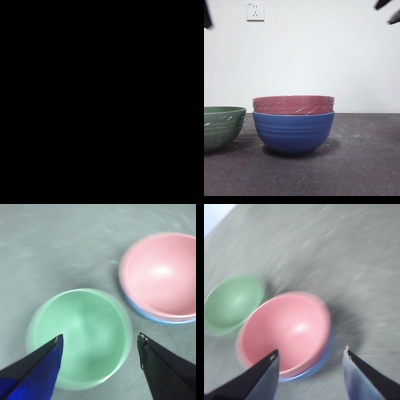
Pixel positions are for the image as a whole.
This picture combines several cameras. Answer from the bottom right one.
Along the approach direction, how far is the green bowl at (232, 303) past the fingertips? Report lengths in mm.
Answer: 389 millimetres
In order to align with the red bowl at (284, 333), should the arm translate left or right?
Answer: left
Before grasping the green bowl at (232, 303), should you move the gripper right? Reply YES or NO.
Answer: NO
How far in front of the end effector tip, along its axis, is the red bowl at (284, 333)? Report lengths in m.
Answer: 0.240 metres
